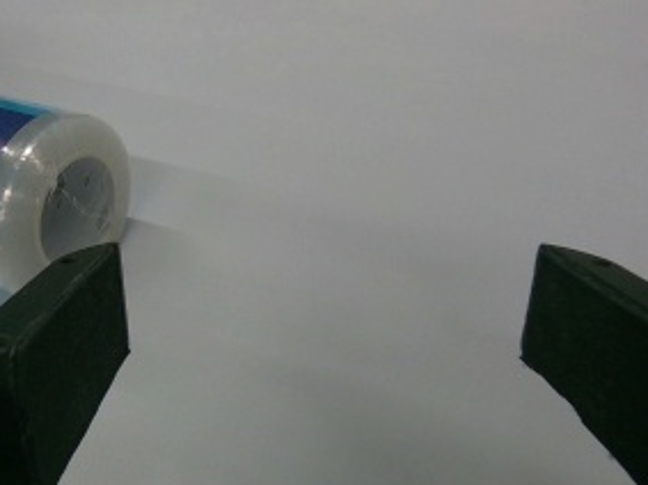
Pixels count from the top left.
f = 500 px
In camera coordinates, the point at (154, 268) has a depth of 165 mm.
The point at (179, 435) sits 132 mm from the camera.
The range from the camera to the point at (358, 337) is 155 mm.
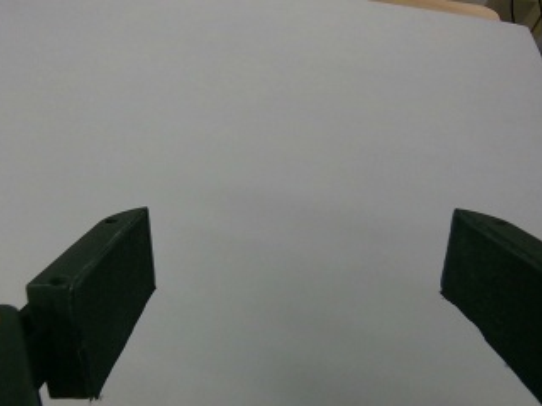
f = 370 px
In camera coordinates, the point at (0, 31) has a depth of 304 mm.
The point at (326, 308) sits 158 mm from the camera.
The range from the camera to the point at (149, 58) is 287 mm.
